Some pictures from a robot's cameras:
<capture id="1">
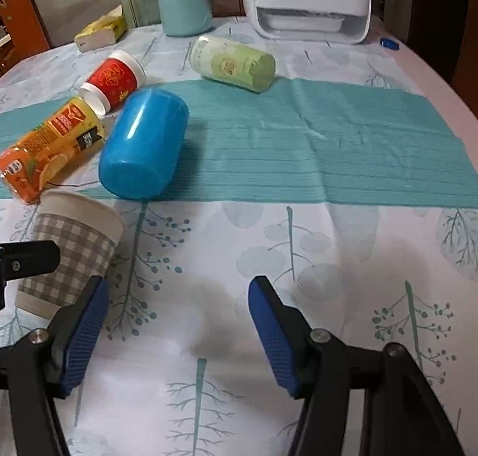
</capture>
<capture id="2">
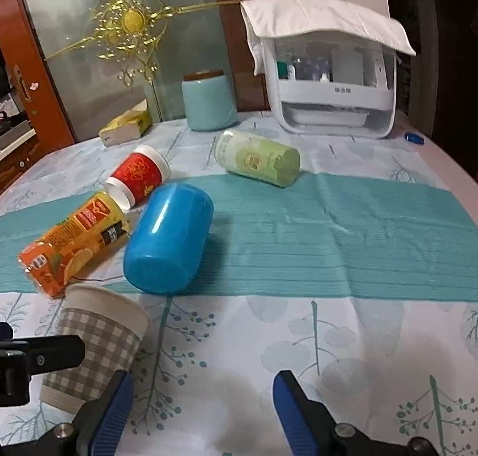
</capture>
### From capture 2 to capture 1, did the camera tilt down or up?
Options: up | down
down

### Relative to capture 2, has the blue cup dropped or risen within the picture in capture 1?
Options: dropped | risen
risen

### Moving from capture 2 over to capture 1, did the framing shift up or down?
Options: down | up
down

